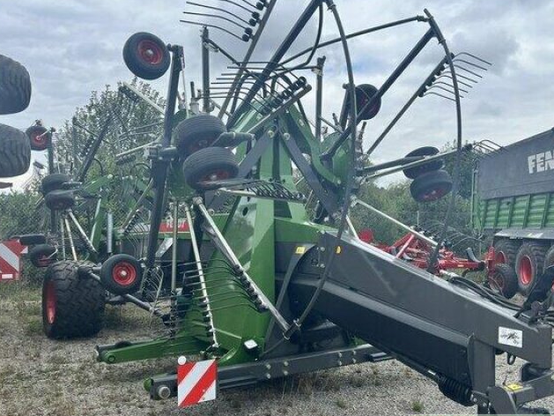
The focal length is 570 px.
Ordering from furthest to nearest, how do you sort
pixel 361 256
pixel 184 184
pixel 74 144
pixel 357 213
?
pixel 357 213 > pixel 74 144 > pixel 184 184 > pixel 361 256

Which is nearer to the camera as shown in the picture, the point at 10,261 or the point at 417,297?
the point at 417,297

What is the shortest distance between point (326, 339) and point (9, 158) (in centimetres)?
269

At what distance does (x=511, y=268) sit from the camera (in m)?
10.5

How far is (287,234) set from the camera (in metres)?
4.37

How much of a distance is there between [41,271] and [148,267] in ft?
26.0

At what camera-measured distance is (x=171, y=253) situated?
18.2ft

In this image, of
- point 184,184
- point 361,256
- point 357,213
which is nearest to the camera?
point 361,256

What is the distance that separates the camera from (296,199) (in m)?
4.32

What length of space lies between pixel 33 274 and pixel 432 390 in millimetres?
9588

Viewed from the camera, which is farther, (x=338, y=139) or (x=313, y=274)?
(x=338, y=139)

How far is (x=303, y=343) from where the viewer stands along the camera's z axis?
4.38m

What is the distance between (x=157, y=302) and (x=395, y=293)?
2.37 metres

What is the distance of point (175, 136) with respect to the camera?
440cm

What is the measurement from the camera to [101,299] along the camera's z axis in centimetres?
646

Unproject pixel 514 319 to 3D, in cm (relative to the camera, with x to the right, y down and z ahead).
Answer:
(120, 56, 287)

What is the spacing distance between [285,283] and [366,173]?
134cm

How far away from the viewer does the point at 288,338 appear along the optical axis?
13.3ft

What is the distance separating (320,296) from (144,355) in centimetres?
185

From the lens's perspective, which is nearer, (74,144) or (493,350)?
(493,350)

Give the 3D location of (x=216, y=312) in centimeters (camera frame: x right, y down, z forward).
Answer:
(-49, 84, 459)

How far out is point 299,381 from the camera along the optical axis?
4.69 m

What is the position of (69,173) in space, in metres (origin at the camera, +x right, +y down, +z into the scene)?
(-3.00, -0.50, 8.37)
